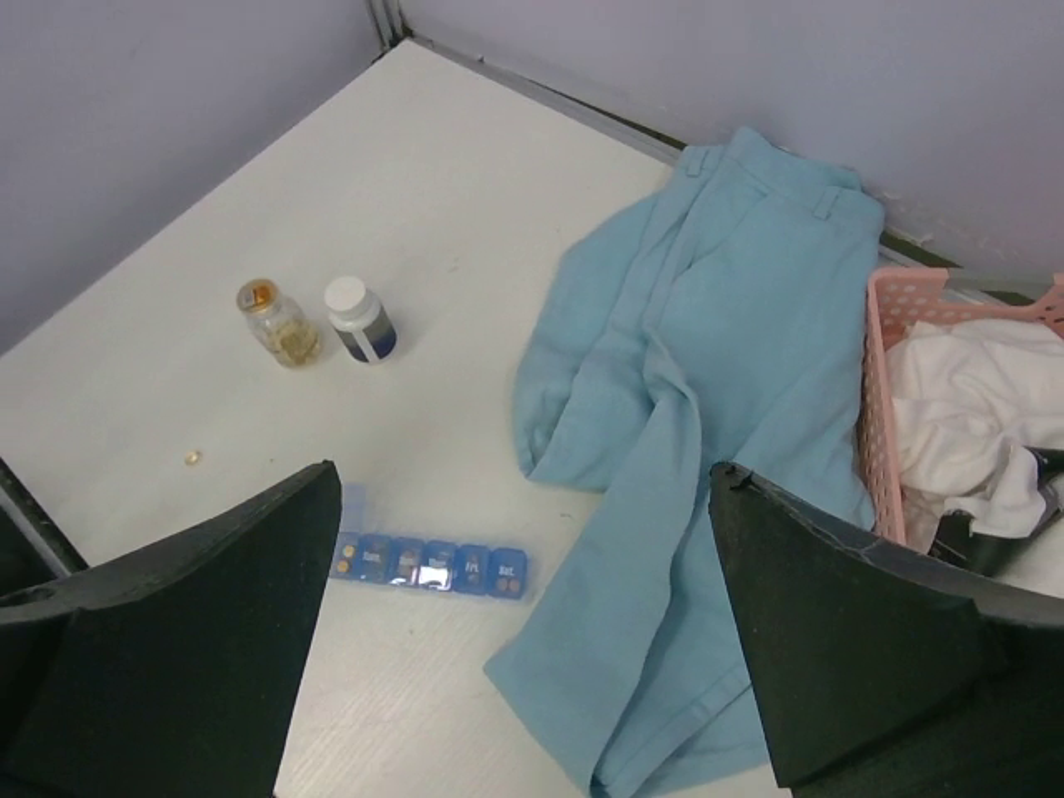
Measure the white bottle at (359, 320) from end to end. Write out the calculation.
Physical span ~ 9.0 cm
Opposite edges: (338, 278), (379, 359)
Apparent span = sqrt((379 - 338)**2 + (359 - 278)**2) = 91 px
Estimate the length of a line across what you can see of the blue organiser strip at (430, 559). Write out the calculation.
Physical span ~ 4.0 cm
Opposite edges: (427, 590), (433, 540)
Apparent span = sqrt((433 - 427)**2 + (590 - 540)**2) = 50 px
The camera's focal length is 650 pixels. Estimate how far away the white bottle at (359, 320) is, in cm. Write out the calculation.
Distance from the camera = focal length * physical span / apparent span = 650 * 9.0 / 91 = 64.3 cm
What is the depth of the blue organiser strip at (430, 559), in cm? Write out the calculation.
Distance from the camera = focal length * physical span / apparent span = 650 * 4.0 / 50 = 52.0 cm
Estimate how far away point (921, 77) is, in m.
0.537
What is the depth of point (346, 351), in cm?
65.8
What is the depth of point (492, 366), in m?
0.633
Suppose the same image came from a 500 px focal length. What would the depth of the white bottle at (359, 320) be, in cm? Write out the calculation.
Distance from the camera = focal length * physical span / apparent span = 500 * 9.0 / 91 = 49.5 cm
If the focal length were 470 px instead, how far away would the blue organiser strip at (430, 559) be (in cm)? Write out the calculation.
Distance from the camera = focal length * physical span / apparent span = 470 * 4.0 / 50 = 37.6 cm
